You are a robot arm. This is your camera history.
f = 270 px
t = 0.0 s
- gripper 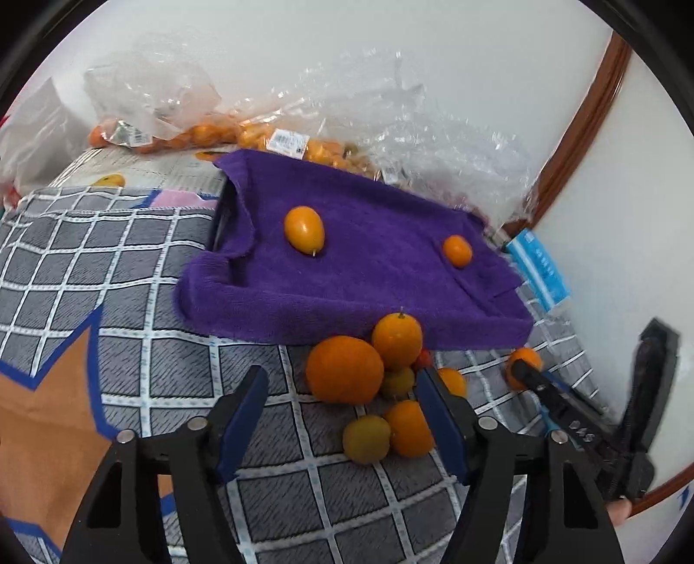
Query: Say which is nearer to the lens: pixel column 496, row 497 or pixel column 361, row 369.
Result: pixel column 496, row 497
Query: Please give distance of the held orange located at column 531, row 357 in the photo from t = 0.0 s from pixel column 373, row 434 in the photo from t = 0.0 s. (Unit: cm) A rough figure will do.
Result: 18cm
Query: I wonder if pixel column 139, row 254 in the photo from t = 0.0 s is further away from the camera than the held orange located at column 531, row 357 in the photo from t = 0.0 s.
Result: no
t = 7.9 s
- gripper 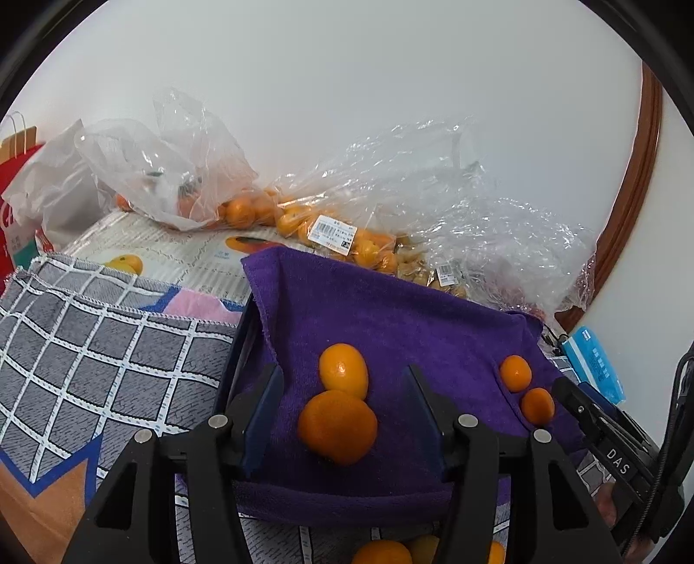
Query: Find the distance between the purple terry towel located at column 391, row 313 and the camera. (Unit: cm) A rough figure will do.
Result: 27cm
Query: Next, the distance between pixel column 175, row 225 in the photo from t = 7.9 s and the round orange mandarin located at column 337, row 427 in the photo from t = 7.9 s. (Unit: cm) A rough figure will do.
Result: 27cm
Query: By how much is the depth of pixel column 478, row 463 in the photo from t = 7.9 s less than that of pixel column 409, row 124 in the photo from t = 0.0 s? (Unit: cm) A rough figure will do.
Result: 29cm
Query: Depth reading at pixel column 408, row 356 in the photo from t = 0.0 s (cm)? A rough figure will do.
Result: 15cm
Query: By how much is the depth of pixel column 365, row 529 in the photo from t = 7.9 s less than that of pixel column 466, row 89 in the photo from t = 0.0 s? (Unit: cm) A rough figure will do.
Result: 24cm
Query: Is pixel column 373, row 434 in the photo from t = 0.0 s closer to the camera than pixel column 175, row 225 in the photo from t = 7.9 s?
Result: yes
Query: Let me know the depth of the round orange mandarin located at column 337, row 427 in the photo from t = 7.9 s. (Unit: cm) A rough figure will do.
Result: 12cm
